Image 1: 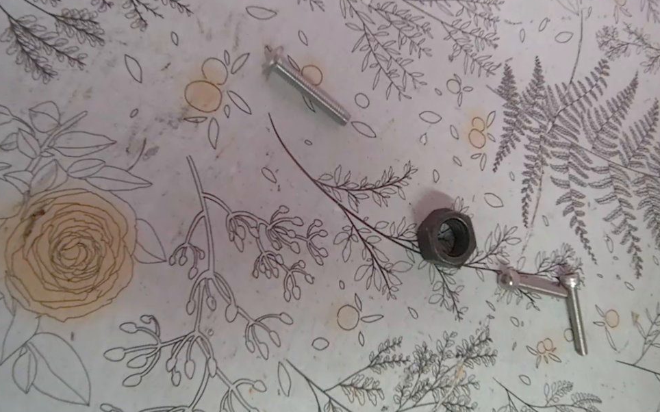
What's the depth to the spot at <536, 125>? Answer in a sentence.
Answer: It's about 8.3 inches away.
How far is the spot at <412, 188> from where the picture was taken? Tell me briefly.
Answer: About 7.5 inches from the camera.
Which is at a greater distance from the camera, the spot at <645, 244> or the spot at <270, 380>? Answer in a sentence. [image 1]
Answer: I think the spot at <645, 244>.
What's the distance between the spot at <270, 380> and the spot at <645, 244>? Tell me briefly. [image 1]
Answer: About 7.7 inches.
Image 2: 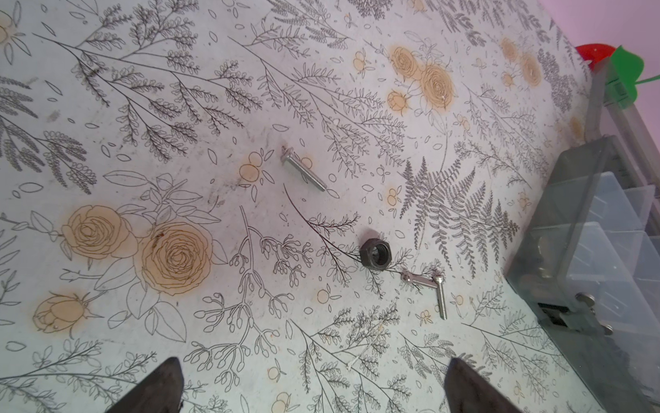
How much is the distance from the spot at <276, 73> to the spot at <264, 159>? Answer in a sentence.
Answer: That's roughly 2.5 inches.
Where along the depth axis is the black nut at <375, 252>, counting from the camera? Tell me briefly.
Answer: Roughly 8.0 inches.
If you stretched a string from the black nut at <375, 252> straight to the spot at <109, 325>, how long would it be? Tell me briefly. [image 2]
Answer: Roughly 6.6 inches in a straight line.
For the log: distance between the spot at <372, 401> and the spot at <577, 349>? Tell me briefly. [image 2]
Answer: Best guess: 8.8 inches.
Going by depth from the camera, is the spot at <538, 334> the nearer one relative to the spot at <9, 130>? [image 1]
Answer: No
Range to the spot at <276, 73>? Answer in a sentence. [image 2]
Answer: It's about 7.7 inches away.
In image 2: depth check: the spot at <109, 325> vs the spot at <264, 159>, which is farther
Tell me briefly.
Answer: Probably the spot at <264, 159>.
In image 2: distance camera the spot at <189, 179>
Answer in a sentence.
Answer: That's 6.3 inches.
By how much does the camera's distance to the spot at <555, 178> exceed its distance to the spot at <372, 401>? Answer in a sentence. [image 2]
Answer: It's 4.9 inches deeper.
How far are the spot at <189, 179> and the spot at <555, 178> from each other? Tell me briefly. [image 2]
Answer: ~14.8 inches
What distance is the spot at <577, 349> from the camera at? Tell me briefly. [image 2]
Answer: 10.5 inches.
